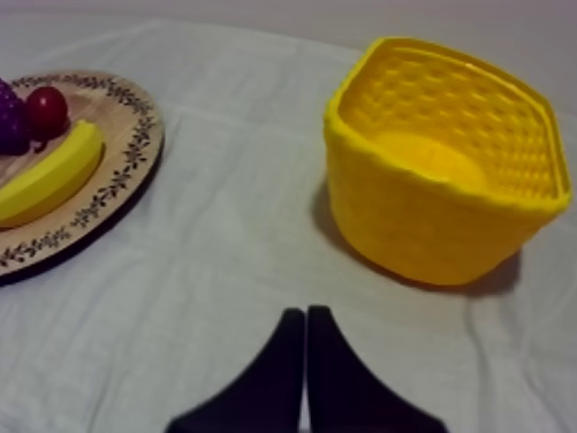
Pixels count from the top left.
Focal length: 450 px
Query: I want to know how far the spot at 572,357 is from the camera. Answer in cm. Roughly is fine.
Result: 29 cm
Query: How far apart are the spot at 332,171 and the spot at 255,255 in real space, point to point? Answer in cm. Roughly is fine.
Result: 8 cm
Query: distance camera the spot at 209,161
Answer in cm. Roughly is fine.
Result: 40 cm
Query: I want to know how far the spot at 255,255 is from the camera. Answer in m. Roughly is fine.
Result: 0.33 m
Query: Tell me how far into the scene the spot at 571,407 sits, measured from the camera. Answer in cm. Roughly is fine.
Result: 26 cm
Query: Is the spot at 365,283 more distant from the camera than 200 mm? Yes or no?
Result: yes
